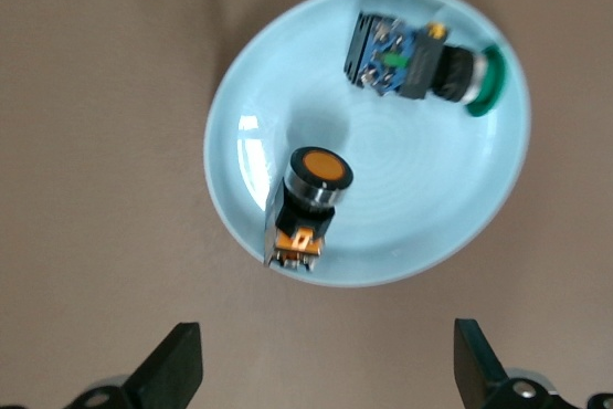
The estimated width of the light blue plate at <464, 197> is 18.2 cm.
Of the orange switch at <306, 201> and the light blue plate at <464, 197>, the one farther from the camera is the light blue plate.
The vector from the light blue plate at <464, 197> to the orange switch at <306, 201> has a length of 11.9 cm.
